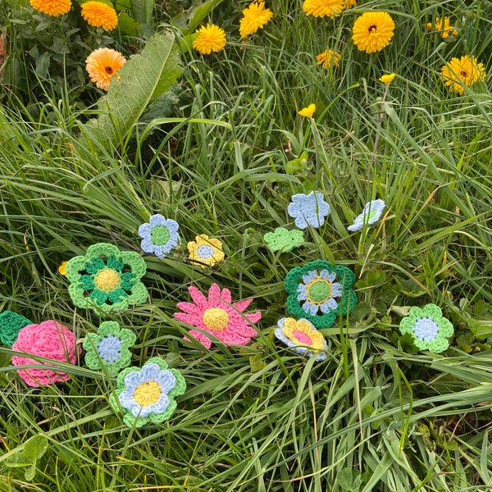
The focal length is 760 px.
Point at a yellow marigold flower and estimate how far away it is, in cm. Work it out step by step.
Position in the image: (372, 31)
Edges: (356, 45), (390, 15)
Size in pixels = √((390 - 356)² + (45 - 15)²) = 45 px
Real size ≈ 6.0 cm
Distance from the camera = focal length · real size / size in pixels = 760 · 6.0 / 45 = 101.3 cm
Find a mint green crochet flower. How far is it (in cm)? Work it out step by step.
Position in the image: (107, 278)
Edges: (67, 277), (139, 279)
Size in pixels = √((139 - 67)² + (279 - 277)²) = 72 px
Real size ≈ 7.7 cm
Distance from the camera = focal length · real size / size in pixels = 760 · 7.7 / 72 = 81.3 cm
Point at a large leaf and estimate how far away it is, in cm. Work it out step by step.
Position in the image: (134, 91)
Edges: (84, 145), (173, 35)
Size in pixels = √((173 - 84)² + (145 - 35)²) = 141 px
Real size ≈ 17.8 cm
Distance from the camera = focal length · real size / size in pixels = 760 · 17.8 / 141 = 95.9 cm
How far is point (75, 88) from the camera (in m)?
1.00
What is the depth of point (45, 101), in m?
1.04
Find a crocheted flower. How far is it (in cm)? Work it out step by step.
Position in the image: (218, 316)
Edges: (178, 303), (255, 330)
Size in pixels = √((255 - 178)² + (330 - 303)²) = 82 px
Real size ≈ 8.6 cm
Distance from the camera = focal length · real size / size in pixels = 760 · 8.6 / 82 = 79.7 cm
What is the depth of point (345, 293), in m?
0.80
